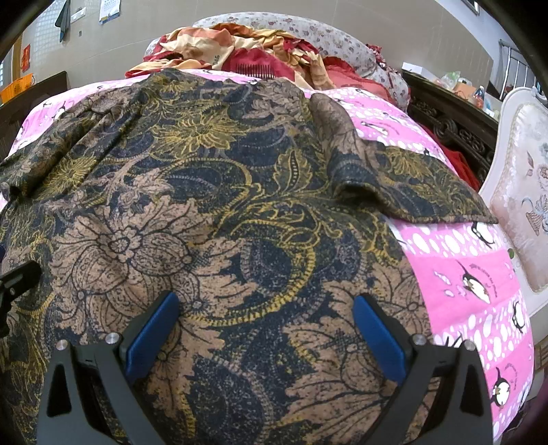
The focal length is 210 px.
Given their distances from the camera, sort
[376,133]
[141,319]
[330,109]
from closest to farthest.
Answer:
[141,319], [330,109], [376,133]

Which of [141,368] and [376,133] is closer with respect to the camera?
[141,368]

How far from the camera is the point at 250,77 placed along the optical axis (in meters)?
0.36

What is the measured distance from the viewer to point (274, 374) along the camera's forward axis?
0.08 meters

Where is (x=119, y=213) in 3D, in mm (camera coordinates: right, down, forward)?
(-107, -14, 125)

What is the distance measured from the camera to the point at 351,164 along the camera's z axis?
147 mm

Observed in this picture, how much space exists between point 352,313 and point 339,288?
1.7cm

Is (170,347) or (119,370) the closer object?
(119,370)

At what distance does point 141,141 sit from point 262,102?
150 mm

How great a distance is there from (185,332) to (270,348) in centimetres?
4.3

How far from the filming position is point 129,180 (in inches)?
5.92

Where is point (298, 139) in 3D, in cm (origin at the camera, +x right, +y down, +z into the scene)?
(3.5, -9.9, 20.5)

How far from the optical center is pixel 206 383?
75 millimetres

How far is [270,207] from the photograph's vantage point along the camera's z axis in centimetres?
15.1

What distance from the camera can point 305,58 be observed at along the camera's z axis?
1.884ft

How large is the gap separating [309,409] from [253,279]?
7.6 centimetres

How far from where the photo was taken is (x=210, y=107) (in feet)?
0.70
